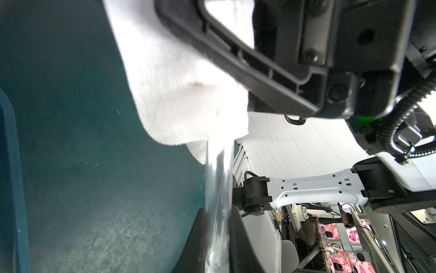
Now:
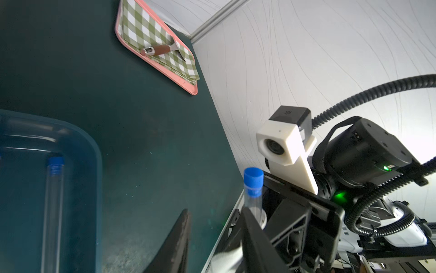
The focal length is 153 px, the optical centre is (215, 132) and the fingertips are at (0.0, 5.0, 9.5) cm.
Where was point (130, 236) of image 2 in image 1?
[99, 212]
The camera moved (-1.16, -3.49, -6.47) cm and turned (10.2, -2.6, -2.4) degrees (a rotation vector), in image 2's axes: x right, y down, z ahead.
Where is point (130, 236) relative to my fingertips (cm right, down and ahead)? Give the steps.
Same point in image 1: (99, 212)
Lens distortion: small
Without the rotation = (99, 212) rotated by (-10.2, 2.6, 2.4) degrees = (93, 241)
Shift in x = 93 − 130 = -37 px
Pixels from centre = 93 − 215 = -122 px
Depth = (focal length × move right − pixels from centre × move ahead) / shift = (153 × (-1.16) − (-122) × (-6.47)) / (-37) = (-177.48 − 789.34) / (-37) = -966.82 / (-37) = 26.1 cm
Right of the camera ≈ -14.5 cm
Down from the camera ≈ 16.7 cm
Offset = (right, down, depth) − fingertips = (-14.5, 16.7, 26.1) − (0.0, 5.0, 9.5) = (-14.5, 11.7, 16.6) cm
Between the fingers? no
